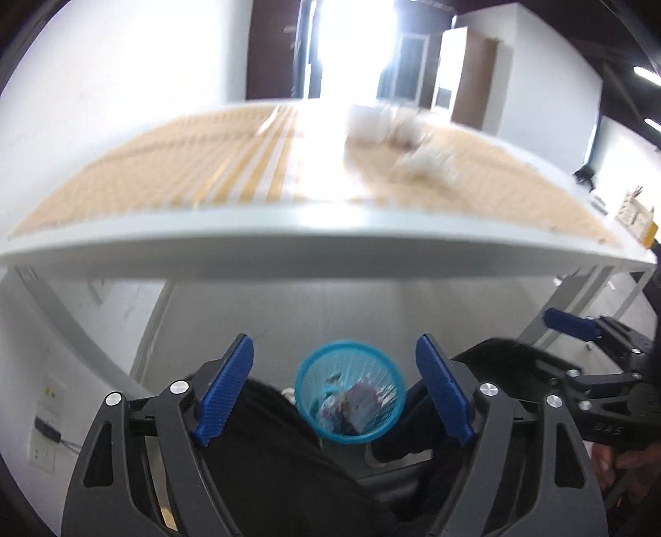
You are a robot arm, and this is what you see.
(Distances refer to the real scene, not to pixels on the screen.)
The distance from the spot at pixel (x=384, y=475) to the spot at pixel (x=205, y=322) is 875 mm.
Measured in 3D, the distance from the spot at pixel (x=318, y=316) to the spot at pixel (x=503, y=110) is 2566 mm.
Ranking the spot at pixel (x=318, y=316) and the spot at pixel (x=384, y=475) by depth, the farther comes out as the spot at pixel (x=318, y=316).
